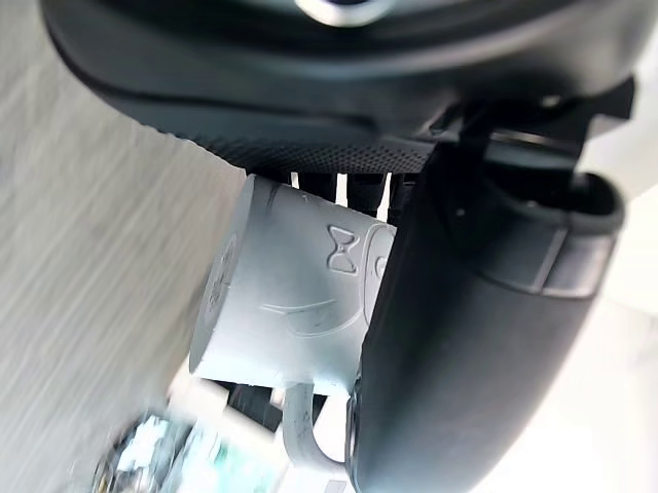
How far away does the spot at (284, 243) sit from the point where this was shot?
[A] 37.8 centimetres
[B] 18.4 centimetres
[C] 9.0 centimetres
C
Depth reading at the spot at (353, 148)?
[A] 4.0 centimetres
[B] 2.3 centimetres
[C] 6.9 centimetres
C
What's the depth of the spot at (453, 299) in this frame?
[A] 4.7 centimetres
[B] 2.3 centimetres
A
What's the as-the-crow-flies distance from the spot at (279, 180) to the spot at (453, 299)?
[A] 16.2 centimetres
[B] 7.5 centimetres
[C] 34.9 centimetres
B
